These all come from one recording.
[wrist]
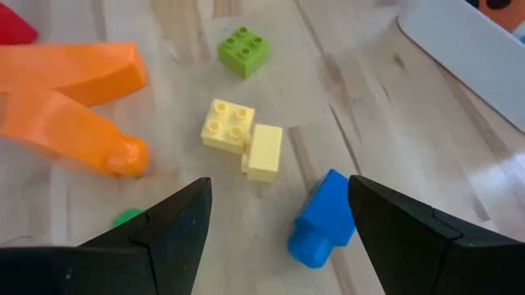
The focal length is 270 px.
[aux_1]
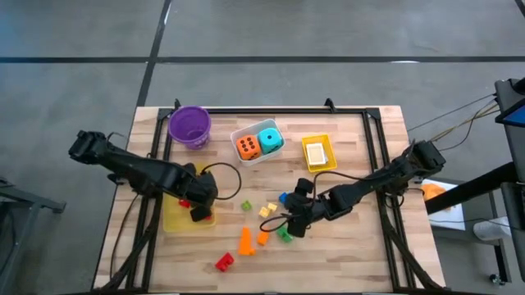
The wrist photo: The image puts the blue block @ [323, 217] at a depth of 16.2cm.
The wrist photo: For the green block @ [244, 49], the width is 3.7cm.
